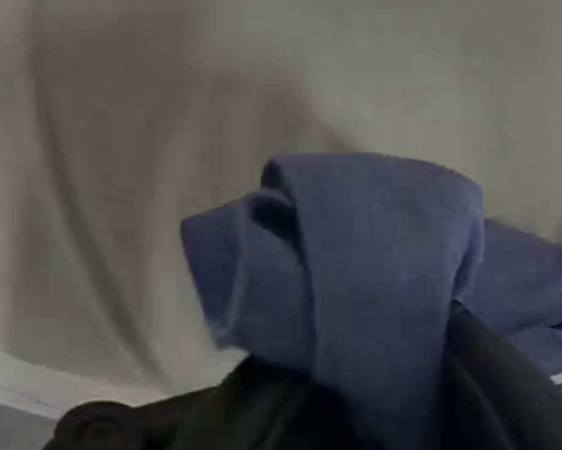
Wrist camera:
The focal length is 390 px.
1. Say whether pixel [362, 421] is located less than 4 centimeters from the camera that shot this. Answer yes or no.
No.
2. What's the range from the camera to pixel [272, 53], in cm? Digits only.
22.9
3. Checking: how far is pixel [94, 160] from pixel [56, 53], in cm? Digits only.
6.4
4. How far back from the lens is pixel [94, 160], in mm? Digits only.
198
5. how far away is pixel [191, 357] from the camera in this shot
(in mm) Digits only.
214
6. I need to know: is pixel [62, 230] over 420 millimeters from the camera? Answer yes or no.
No.
